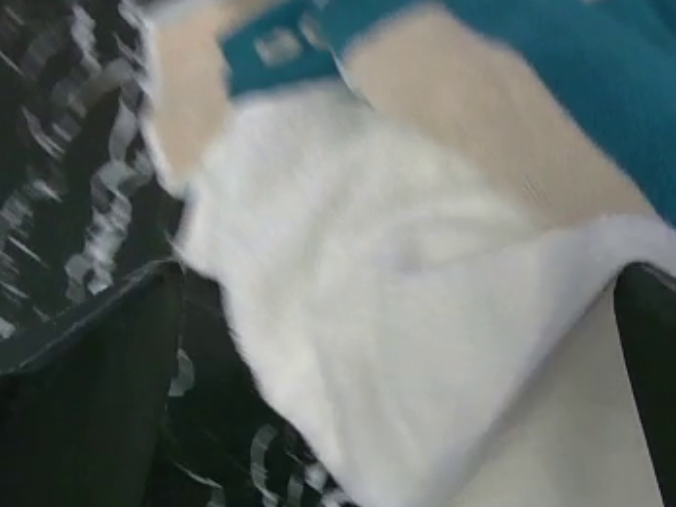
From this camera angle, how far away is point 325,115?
32.7cm

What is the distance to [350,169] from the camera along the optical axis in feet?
1.000

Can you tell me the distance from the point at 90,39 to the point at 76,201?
0.366 ft

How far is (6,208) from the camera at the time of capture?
0.423 metres

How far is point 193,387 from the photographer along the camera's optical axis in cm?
35.1

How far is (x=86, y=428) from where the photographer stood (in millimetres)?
112

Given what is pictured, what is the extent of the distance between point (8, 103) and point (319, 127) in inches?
9.03

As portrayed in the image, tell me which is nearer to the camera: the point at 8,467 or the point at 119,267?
the point at 8,467

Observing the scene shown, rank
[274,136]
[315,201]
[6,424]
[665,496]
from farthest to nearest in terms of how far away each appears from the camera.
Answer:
[274,136] > [315,201] > [665,496] > [6,424]

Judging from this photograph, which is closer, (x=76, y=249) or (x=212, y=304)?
(x=212, y=304)

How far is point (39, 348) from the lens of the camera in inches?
4.14

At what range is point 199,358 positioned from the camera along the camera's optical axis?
0.356 meters

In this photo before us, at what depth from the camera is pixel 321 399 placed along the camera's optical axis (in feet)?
0.947

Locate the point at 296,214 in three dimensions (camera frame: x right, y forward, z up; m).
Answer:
(-0.016, 0.311, 0.016)

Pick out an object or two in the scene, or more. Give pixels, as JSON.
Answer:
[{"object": "flatter cream-tan towel", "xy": [612, 98]}, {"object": "plush white terry towel", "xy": [362, 294]}]

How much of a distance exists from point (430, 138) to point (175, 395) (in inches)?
6.41

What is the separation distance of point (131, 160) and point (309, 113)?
12.9 cm

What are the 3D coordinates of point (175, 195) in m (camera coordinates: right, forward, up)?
(-0.082, 0.396, 0.030)
